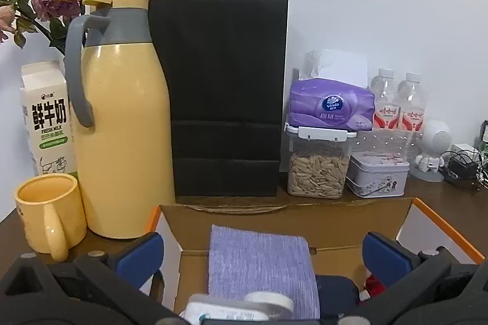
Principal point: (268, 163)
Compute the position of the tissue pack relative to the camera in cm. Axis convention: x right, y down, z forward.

9.4, -8.4, 47.4

